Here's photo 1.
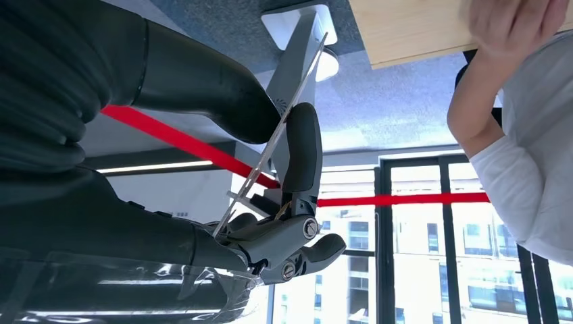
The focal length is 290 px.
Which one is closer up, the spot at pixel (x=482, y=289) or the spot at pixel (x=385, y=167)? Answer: The spot at pixel (x=482, y=289).
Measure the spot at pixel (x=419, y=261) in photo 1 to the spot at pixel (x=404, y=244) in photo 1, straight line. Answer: 0.23 m.
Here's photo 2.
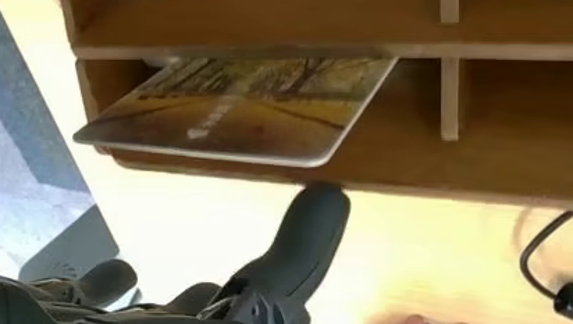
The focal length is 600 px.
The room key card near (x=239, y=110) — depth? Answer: 0.12 m.
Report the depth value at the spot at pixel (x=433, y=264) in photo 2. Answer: 0.42 m.
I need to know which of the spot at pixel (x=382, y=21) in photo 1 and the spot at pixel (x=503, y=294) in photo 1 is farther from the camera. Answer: The spot at pixel (x=503, y=294) in photo 1.
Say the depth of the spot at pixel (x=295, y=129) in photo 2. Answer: 0.11 m.
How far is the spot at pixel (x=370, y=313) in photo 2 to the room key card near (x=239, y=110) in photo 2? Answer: 0.41 m.
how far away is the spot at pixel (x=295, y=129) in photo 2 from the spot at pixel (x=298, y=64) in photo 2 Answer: 0.03 m.
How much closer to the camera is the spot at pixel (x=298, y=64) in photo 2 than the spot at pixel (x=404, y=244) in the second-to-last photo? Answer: 3.14 m.
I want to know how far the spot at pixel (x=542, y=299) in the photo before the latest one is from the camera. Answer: 2.67 m.
